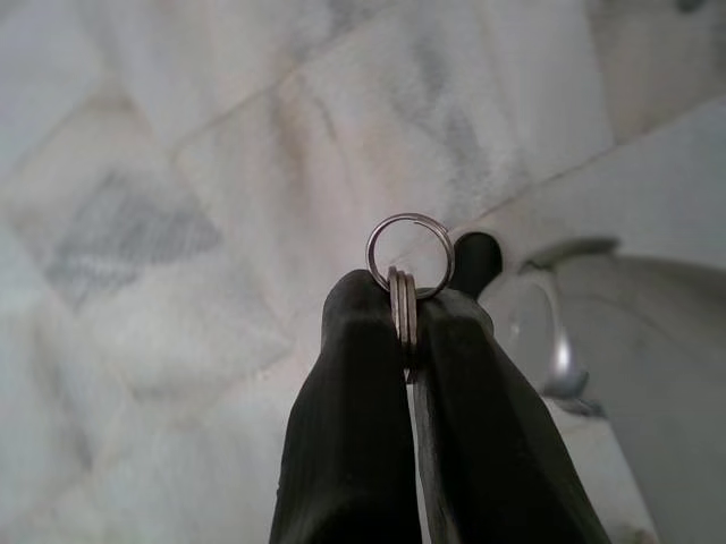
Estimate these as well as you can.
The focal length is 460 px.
### Taking 40 centimetres as the threshold, is point (546, 342) beyond it from the camera?
Nope.

### Straight-line distance, point (110, 503) to the pale floor tiles at pixel (170, 171)?
Roughly 53.0 centimetres.

### What's the camera's distance to the pale floor tiles at pixel (170, 171)?
Roughly 64.2 centimetres.

### the camera and point (211, 247) less than 30 centimetres apart?
Nope.

### Point (110, 503) is how far from the camera?
Roughly 70.9 centimetres.

### how far between point (218, 370) and point (211, 247)
Roughly 18.2 centimetres.

### Calculate the distance from point (234, 90) to point (177, 502).
Roughly 62.4 centimetres.

